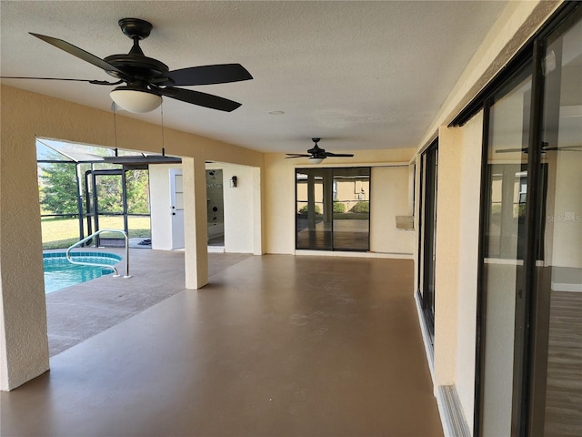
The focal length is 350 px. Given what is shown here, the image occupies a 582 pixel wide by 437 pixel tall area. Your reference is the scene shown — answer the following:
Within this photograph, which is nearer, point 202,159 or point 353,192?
point 202,159

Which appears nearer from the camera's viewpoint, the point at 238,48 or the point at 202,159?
the point at 238,48

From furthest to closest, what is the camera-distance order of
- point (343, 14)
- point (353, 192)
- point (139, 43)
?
1. point (353, 192)
2. point (139, 43)
3. point (343, 14)

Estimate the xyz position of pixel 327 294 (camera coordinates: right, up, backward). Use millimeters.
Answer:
(596, -1228, -5688)

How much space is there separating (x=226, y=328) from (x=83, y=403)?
1.76 meters

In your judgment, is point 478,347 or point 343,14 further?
point 478,347

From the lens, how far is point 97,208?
10.6m

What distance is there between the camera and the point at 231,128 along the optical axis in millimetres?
5160

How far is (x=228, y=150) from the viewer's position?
701cm

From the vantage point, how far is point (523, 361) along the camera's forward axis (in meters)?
1.34

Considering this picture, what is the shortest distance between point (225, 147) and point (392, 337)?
4.64m

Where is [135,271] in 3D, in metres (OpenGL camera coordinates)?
(-3.19, -1.09, -7.23)

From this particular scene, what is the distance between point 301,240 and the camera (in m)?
9.36

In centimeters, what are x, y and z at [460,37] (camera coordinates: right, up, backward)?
(96, 102, -198)

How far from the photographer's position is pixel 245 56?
7.58 ft

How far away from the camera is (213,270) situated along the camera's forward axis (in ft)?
24.0

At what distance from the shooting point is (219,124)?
15.7ft

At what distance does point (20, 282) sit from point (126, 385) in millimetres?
1296

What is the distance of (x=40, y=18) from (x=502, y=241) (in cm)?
259

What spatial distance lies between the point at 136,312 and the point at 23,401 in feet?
6.68

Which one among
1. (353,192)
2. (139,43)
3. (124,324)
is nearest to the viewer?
(139,43)

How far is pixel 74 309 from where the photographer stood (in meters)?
4.98

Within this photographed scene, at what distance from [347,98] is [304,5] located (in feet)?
6.10
